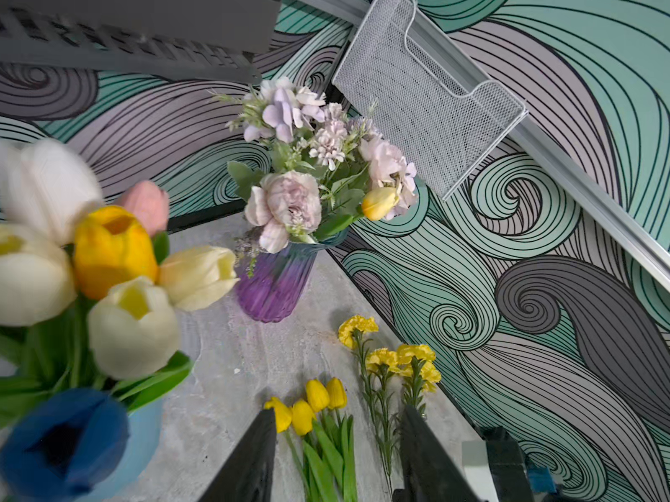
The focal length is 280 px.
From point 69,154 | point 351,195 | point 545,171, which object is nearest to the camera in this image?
point 69,154

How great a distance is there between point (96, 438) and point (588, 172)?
570 millimetres

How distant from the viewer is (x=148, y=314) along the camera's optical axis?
0.357 feet

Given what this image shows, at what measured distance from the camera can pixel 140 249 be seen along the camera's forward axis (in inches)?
5.12

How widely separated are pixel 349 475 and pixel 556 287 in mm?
441

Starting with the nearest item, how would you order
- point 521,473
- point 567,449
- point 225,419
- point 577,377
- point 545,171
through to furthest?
1. point 521,473
2. point 225,419
3. point 545,171
4. point 577,377
5. point 567,449

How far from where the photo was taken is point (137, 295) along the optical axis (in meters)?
0.110

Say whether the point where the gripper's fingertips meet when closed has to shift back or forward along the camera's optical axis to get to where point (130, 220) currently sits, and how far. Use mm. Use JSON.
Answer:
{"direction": "forward", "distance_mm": 37}

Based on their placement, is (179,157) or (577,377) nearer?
(179,157)

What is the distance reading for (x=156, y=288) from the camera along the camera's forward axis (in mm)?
114

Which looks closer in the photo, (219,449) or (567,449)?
(219,449)

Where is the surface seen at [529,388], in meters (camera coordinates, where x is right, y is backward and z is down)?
(0.394, -0.561, 0.262)

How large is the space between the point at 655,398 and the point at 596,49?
510mm

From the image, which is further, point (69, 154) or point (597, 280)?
point (597, 280)

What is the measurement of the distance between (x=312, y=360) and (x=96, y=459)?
0.423 m

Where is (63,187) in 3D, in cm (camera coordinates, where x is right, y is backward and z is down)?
(-11.4, -12.0, -2.5)

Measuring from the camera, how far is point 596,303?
0.452 m

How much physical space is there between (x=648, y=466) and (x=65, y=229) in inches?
33.29

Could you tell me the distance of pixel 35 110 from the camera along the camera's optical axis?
0.298 metres

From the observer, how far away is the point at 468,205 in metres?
0.516

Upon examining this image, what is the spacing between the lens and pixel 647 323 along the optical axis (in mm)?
424

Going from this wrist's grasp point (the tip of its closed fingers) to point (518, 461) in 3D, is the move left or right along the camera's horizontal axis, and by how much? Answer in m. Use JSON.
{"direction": "right", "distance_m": 0.138}

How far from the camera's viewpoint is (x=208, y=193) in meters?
0.567

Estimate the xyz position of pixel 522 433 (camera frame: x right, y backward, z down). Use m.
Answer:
(0.409, -0.600, 0.372)

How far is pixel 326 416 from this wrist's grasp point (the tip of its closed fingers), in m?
0.389

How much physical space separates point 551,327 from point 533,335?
0.034 m

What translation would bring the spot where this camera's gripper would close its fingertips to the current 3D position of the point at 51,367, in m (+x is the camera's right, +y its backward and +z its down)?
(-0.142, -0.046, 0.002)
